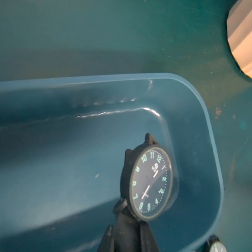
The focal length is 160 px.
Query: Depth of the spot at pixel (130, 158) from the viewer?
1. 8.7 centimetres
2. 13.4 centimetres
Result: 1.
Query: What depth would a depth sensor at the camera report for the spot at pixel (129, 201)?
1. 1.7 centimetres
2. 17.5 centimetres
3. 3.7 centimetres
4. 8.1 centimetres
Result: 4.
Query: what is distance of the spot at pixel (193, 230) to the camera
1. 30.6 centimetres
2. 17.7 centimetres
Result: 2.
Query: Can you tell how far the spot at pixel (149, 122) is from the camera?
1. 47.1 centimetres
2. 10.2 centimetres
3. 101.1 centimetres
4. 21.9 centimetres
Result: 4.
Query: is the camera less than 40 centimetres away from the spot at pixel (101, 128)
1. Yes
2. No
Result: 1.
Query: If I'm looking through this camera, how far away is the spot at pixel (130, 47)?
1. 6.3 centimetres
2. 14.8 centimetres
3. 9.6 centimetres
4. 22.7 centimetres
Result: 4.
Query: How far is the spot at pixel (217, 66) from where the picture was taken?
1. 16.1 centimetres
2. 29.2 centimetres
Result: 2.
